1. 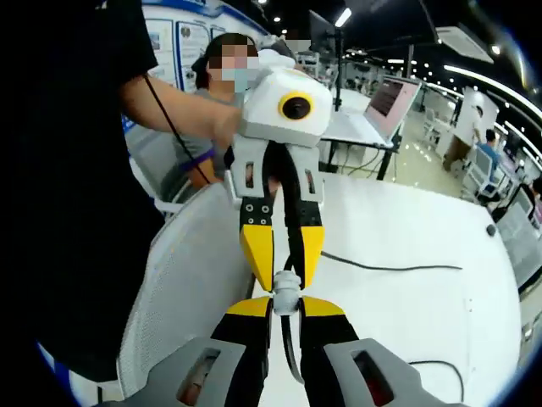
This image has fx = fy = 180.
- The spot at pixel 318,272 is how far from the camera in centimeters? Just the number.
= 34.7
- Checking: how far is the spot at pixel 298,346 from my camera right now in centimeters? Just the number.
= 24.0
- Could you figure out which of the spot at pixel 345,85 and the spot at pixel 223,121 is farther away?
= spot at pixel 345,85
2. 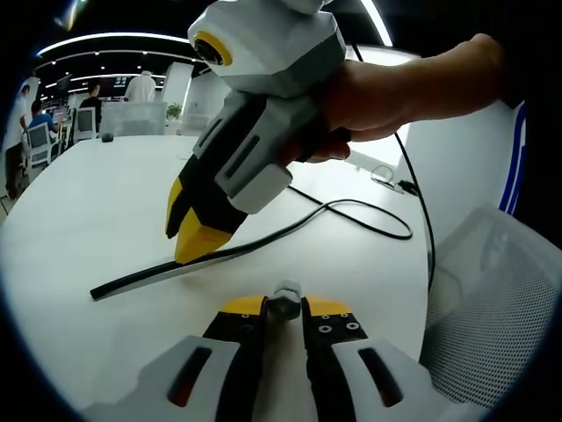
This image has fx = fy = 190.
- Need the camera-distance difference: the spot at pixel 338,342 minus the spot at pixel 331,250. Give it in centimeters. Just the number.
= -16.7
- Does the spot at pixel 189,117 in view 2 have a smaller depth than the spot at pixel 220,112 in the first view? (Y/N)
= N
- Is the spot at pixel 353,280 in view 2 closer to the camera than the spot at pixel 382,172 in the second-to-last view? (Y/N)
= Y
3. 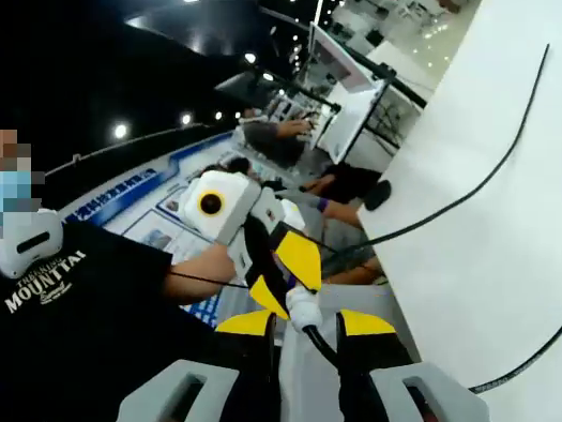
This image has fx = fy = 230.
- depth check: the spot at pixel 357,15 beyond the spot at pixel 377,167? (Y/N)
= Y
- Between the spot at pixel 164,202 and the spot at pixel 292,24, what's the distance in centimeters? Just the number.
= 183.7
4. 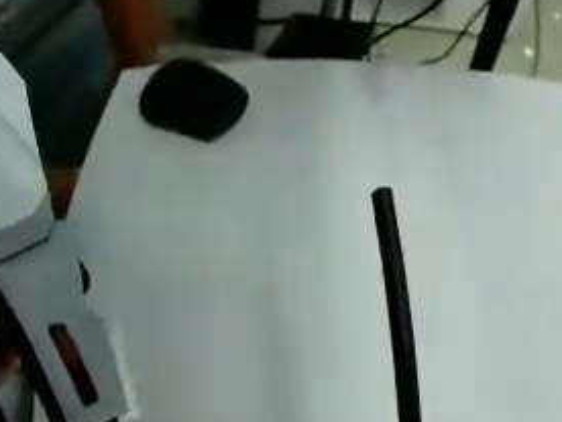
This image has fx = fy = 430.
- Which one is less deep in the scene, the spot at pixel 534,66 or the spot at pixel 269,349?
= spot at pixel 269,349
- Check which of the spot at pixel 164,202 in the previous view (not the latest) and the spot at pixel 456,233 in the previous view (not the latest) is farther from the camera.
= spot at pixel 164,202 in the previous view (not the latest)
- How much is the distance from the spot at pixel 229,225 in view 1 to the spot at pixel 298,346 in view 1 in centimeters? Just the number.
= 26.0
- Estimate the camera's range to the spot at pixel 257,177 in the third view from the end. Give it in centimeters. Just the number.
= 8.8
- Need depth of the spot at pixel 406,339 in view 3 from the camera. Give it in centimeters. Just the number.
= 28.6
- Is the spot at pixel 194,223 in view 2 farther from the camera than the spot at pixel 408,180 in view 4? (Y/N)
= N
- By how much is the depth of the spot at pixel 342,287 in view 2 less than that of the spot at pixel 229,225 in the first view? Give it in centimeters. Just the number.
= 17.4
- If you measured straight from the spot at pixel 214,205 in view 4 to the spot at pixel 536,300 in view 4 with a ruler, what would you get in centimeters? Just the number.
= 22.9
